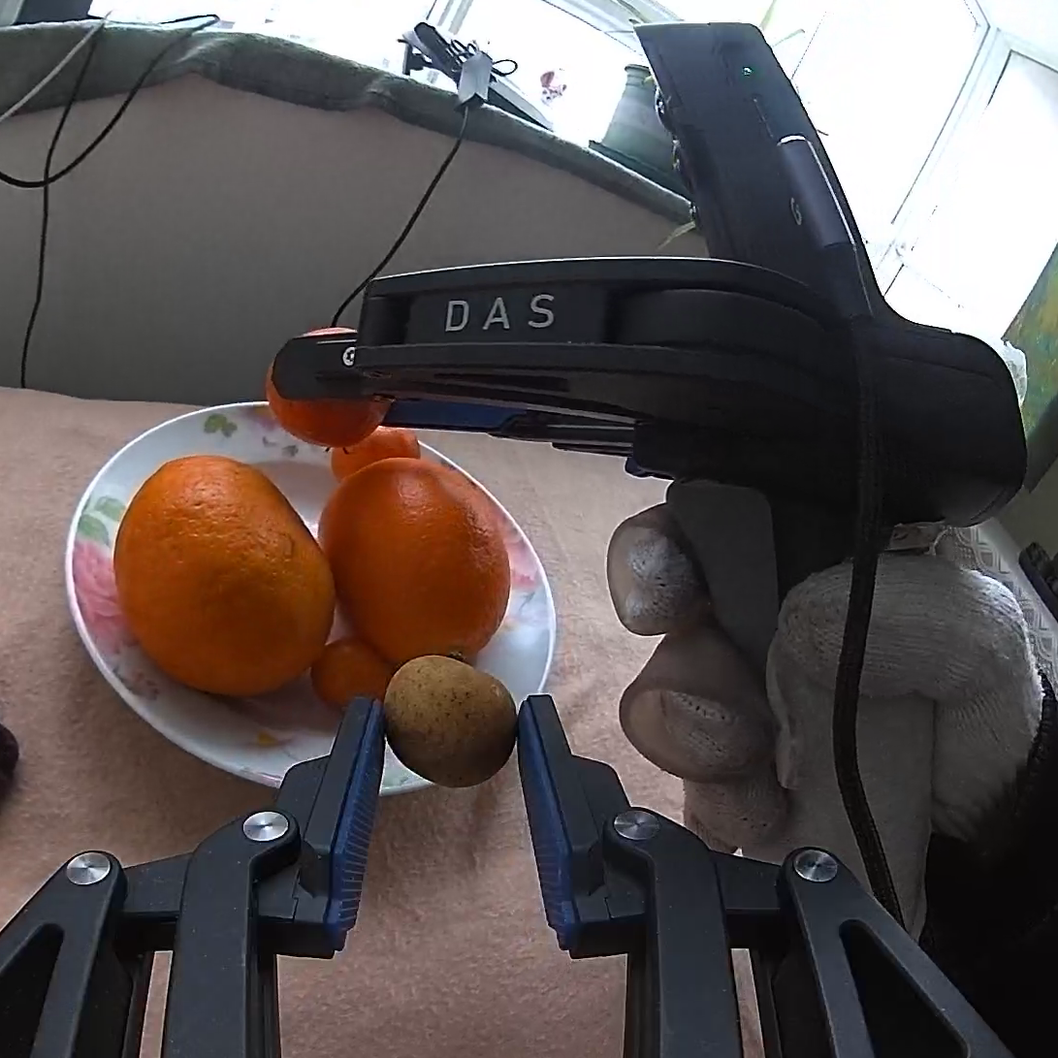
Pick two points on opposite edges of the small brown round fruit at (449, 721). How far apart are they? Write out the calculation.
Physical size ≈ 2.6 cm
Edge pixels: (432, 781), (466, 663)
Apparent size = √((466 - 432)² + (781 - 663)²) = 123 px
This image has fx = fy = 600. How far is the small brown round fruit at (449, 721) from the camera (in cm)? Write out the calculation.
Depth = focal length · physical size / apparent size = 600 · 2.6 / 123 = 12.7 cm
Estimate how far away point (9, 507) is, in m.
0.195
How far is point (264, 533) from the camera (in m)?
0.149
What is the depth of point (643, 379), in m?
0.080
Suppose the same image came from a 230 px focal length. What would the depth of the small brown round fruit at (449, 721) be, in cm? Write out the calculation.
Depth = focal length · physical size / apparent size = 230 · 2.6 / 123 = 4.9 cm
